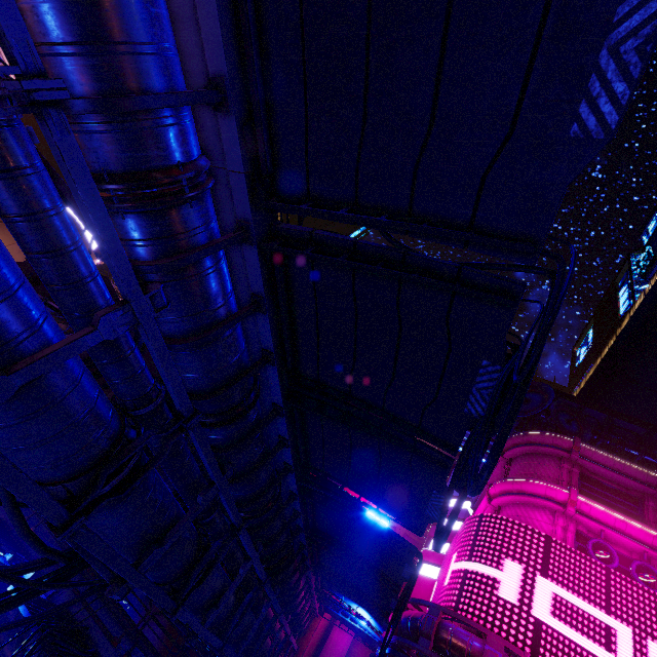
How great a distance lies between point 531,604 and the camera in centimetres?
1716

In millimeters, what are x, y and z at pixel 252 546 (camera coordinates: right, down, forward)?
(-2397, 6838, 10297)

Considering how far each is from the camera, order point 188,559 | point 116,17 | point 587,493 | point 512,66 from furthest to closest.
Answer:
1. point 587,493
2. point 188,559
3. point 116,17
4. point 512,66

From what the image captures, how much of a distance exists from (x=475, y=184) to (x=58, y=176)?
548cm

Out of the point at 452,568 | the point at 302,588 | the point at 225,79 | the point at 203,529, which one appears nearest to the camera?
the point at 225,79

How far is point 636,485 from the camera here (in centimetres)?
2298

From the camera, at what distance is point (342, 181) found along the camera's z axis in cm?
490

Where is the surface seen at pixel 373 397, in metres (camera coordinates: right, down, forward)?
(1.00, 1.55, 7.34)

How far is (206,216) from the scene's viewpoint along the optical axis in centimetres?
526

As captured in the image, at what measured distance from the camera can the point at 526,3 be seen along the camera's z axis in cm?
297

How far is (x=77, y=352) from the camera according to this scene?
4.03 m

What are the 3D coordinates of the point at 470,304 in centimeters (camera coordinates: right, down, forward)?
(209, -35, 482)

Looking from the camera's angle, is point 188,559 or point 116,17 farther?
point 188,559

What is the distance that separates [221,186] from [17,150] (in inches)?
102

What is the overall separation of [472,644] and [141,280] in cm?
2100

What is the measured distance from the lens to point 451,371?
18.6ft

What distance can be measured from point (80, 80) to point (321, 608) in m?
28.6

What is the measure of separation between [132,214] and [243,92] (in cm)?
232

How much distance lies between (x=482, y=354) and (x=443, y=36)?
159 inches

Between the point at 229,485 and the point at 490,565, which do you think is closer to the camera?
the point at 229,485

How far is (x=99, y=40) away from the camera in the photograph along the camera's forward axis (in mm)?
3490

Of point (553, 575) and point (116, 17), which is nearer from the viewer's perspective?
point (116, 17)

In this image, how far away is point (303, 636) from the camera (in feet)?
75.7
